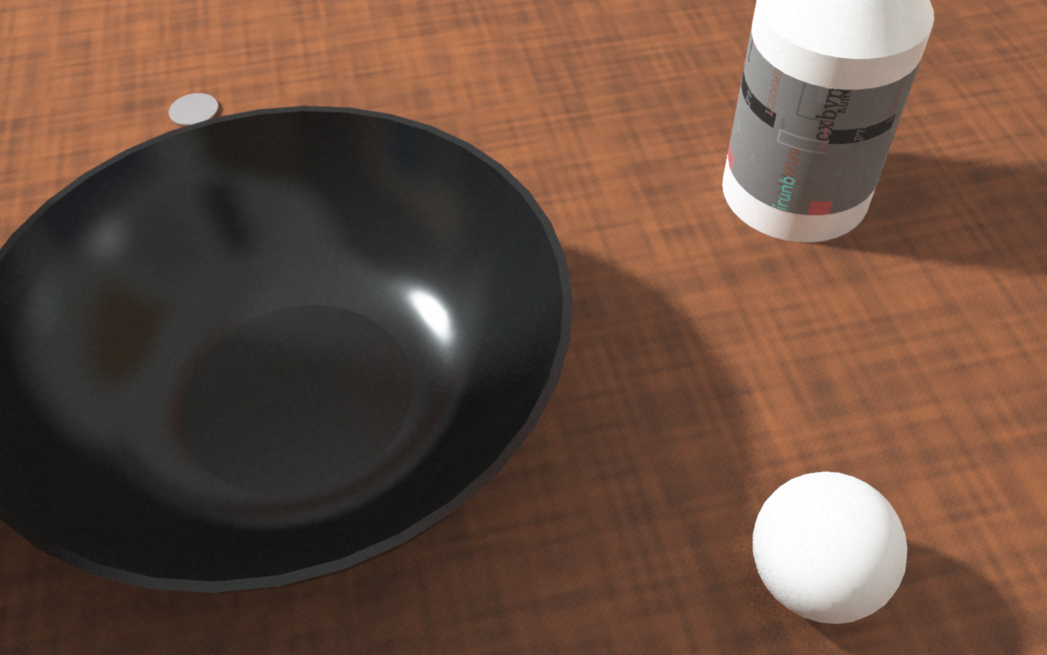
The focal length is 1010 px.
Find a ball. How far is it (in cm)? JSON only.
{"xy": [829, 548], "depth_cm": 27.1}
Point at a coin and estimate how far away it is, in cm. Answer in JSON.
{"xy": [193, 109], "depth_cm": 44.9}
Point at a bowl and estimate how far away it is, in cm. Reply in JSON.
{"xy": [271, 348], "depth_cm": 36.2}
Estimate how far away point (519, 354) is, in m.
0.328
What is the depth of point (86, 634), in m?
0.301
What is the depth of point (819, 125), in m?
0.351
